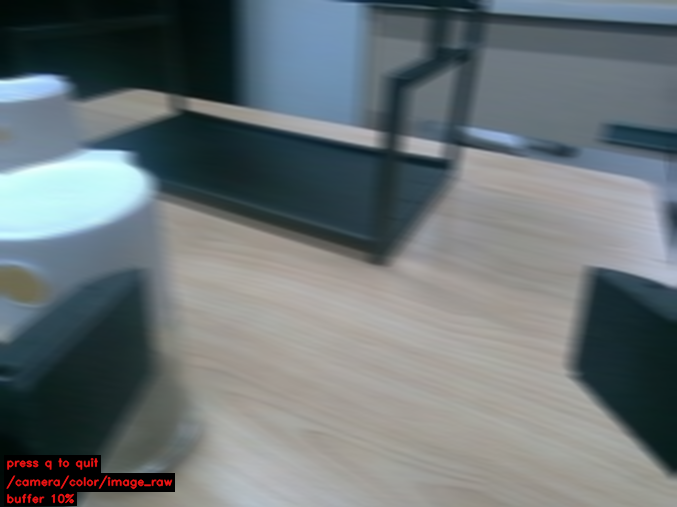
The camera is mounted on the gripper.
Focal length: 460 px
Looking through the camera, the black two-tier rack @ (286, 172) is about 52.6 cm away.
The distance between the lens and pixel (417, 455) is 23.5 cm.
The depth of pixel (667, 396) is 7.1 cm.
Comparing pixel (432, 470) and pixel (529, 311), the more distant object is pixel (529, 311).
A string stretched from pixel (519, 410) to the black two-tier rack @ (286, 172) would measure 35.7 cm.
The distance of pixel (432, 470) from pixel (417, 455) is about 1.0 cm.
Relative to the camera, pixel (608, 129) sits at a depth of 152.3 cm.
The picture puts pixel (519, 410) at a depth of 26.7 cm.
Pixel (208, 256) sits 37.8 cm from the camera.
